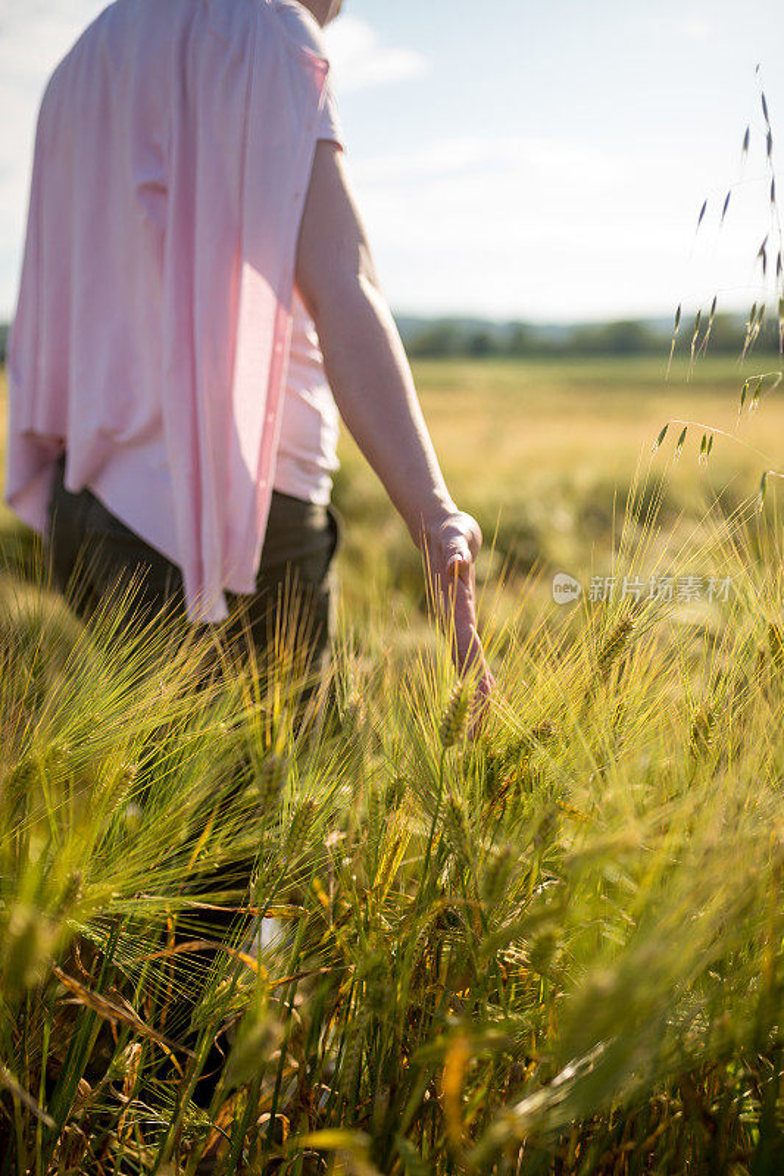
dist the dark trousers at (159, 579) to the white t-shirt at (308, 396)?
0.30 m.
